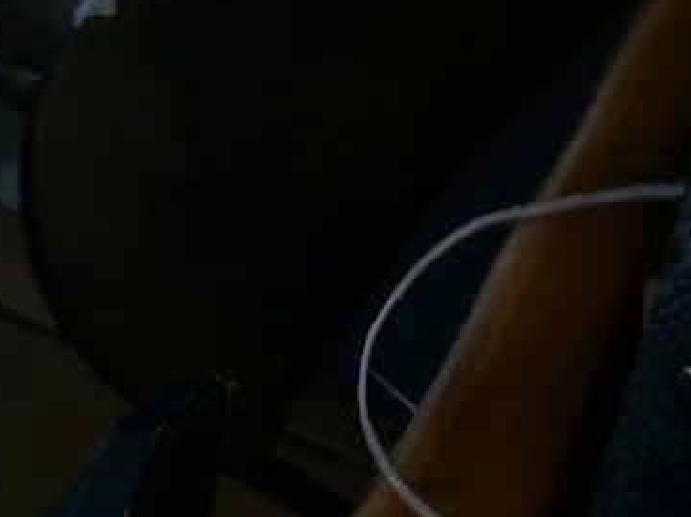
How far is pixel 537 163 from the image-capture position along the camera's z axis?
0.371 metres

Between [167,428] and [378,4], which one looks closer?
[167,428]

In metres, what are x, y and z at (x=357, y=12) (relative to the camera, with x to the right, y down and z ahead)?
(0.006, -0.109, 0.352)

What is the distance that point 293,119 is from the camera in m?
0.359

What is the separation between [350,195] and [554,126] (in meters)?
0.104

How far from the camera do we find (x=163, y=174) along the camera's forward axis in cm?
35.1

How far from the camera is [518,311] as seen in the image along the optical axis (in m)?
0.340

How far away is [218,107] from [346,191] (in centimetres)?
7.1

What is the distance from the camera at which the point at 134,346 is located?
1.199ft

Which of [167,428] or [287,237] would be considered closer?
[167,428]

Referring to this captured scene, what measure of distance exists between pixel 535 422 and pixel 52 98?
26.1 centimetres

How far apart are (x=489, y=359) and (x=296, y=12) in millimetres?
172

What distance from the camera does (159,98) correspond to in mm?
342

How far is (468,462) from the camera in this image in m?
0.347

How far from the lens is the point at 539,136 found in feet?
1.240

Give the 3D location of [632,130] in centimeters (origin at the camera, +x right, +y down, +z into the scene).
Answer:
(13.3, -5.9, 35.6)

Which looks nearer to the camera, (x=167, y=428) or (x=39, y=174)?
(x=167, y=428)

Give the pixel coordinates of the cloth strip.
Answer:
[688,332]
